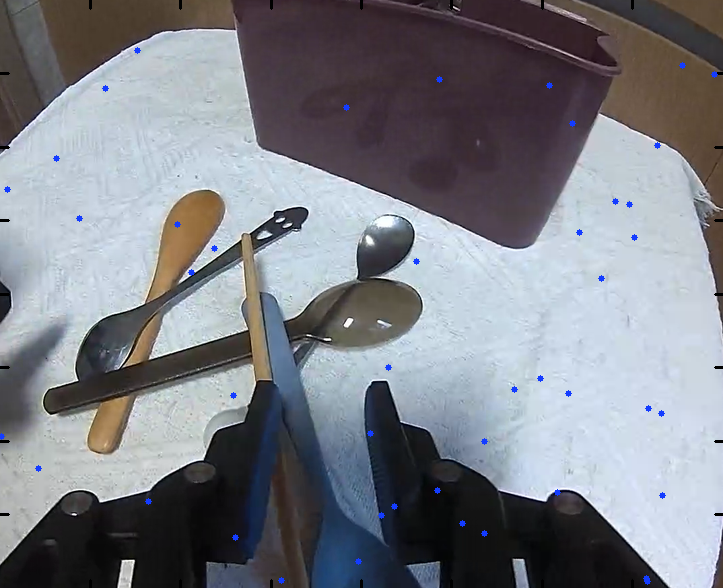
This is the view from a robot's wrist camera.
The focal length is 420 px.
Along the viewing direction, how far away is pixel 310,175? Somewhere near 224 mm.
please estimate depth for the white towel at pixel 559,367 Roughly 163 mm from the viewpoint.
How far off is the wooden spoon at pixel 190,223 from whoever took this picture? Somewhere near 191 mm.
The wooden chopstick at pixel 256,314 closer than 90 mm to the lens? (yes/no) no
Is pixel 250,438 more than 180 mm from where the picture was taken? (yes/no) no
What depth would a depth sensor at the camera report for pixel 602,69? Looks like 113 mm.
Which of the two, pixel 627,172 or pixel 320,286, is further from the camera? Pixel 627,172 is farther.
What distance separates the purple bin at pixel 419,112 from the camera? About 168 mm from the camera.
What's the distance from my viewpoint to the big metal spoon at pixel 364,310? Depth: 171 mm.
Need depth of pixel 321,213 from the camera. Roughly 208 mm.
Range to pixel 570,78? That's 122 mm.
